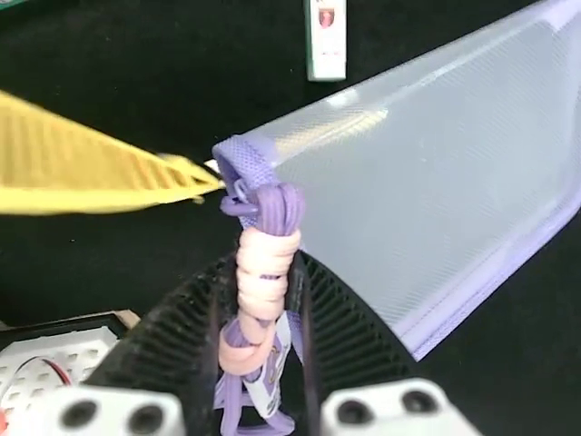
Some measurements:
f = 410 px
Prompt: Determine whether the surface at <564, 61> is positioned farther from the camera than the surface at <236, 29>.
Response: Yep.

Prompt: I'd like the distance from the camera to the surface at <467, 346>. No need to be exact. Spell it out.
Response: Ten inches.

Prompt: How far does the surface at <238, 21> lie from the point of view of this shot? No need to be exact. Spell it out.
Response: Eight inches.

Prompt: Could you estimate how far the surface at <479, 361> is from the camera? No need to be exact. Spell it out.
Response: Ten inches.

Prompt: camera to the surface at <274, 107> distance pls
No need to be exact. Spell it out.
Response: Eight inches.

